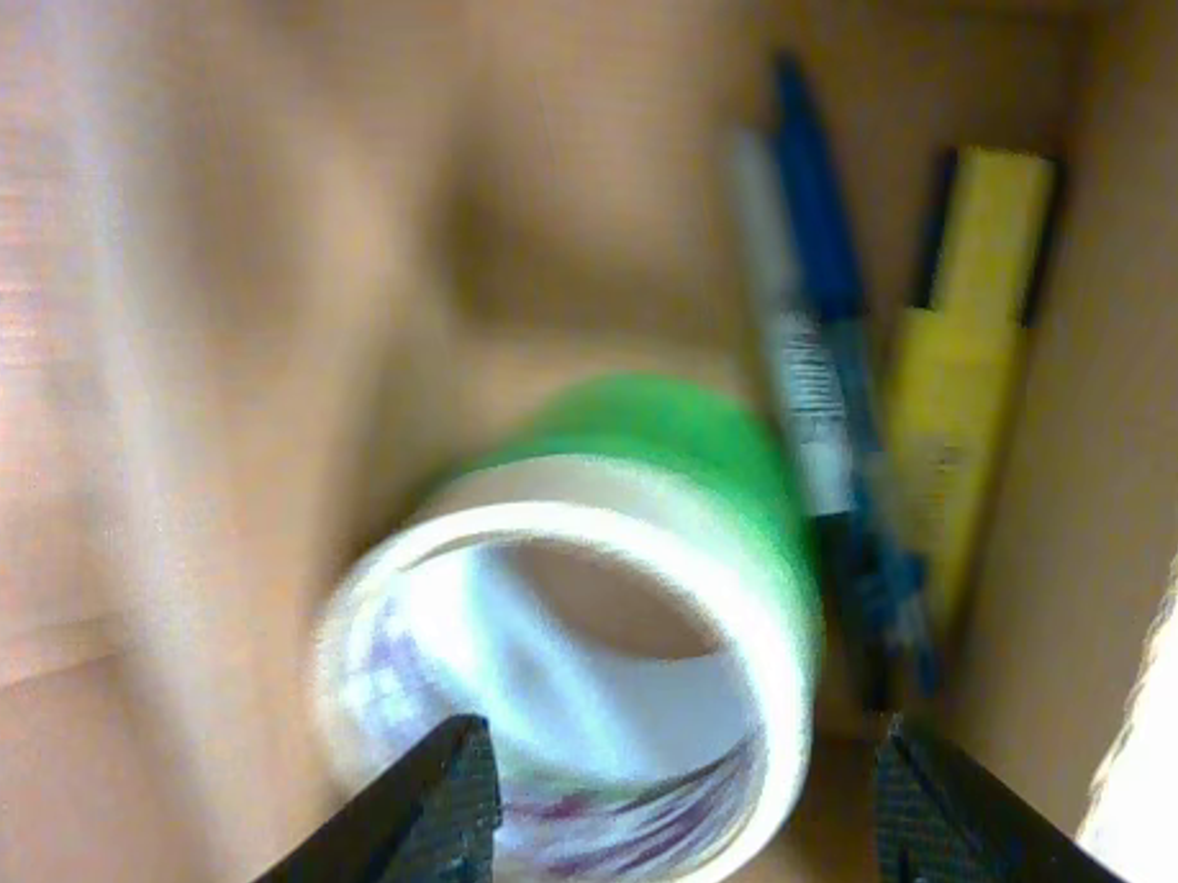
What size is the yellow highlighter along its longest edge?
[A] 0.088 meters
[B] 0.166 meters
A
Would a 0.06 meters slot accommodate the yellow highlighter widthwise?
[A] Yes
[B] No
A
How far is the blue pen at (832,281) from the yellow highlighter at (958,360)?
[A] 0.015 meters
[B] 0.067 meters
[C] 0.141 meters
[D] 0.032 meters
D
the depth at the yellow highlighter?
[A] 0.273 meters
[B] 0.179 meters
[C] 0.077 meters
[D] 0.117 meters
B
